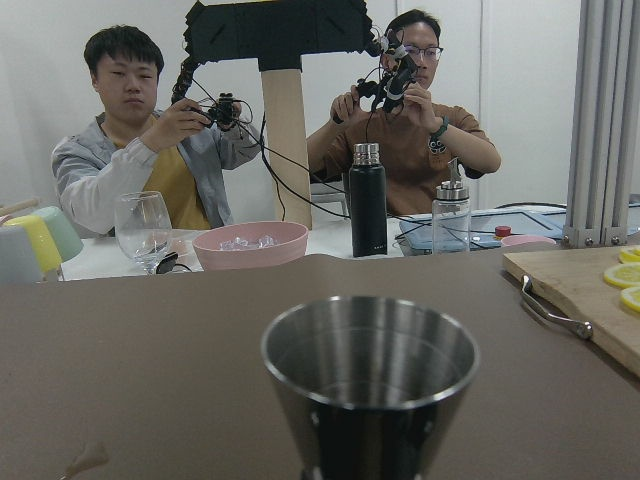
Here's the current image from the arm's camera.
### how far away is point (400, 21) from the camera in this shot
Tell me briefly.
Maybe 150.5 cm.

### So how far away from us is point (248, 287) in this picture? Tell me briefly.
Maybe 52.4 cm.

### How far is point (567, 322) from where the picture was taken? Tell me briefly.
I'd say 37.2 cm.

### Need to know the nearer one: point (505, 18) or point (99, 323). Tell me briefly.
Closer: point (99, 323)

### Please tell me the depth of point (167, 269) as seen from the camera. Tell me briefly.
Around 82.1 cm.

